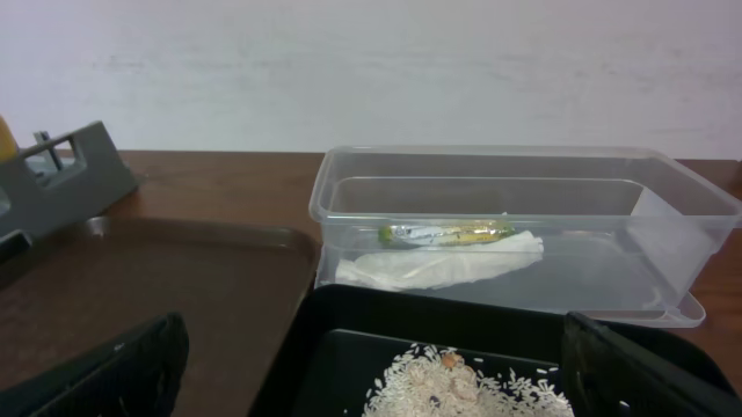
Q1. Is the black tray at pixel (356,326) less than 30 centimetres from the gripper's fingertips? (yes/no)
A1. yes

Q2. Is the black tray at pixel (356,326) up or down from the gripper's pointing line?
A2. down

